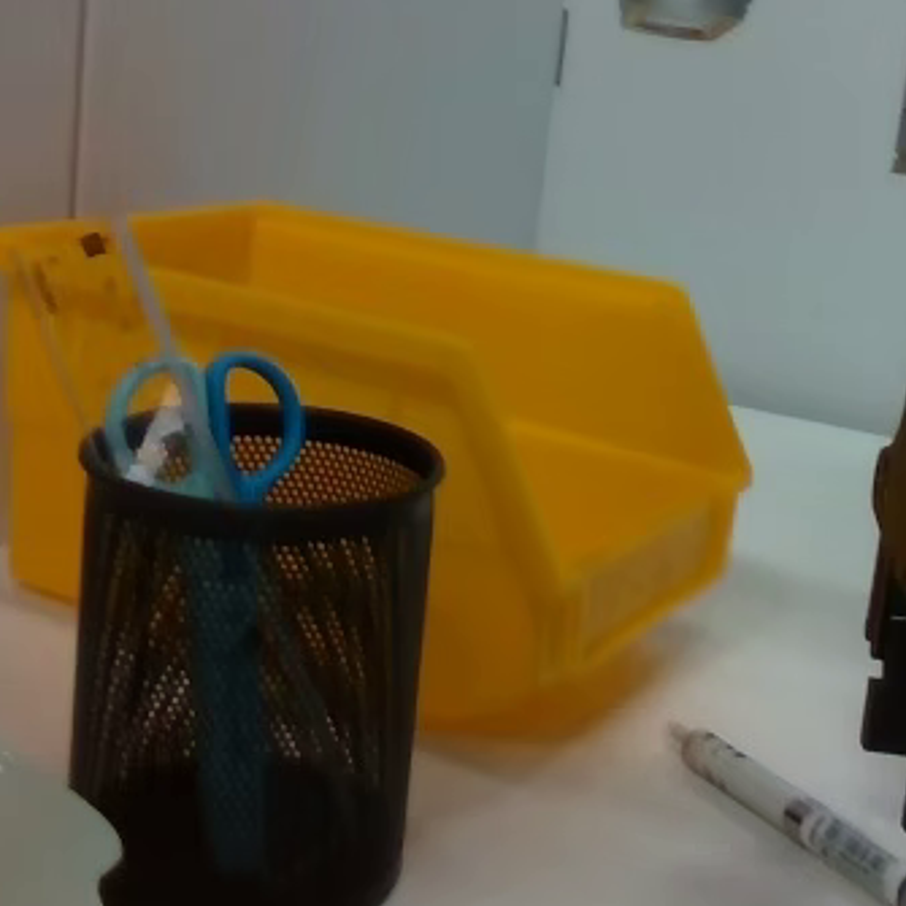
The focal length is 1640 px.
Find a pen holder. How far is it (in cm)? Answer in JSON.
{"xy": [250, 755], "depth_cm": 35.9}
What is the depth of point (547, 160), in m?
0.943
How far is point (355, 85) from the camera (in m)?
0.742
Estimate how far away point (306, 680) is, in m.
0.360
